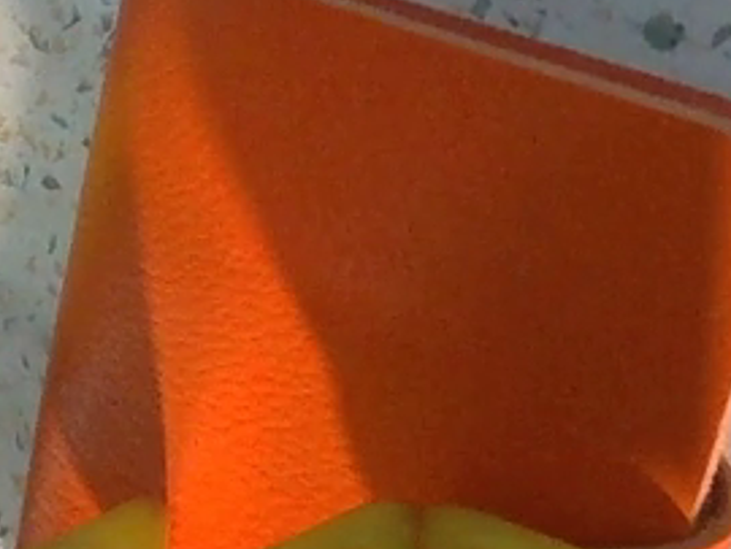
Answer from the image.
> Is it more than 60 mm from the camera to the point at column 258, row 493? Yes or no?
Yes
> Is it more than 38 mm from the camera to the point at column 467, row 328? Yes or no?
Yes
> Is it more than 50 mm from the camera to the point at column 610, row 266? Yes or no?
Yes
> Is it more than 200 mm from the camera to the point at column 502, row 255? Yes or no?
No
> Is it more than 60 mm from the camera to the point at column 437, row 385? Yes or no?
Yes
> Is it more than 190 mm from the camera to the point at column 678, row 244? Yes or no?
No
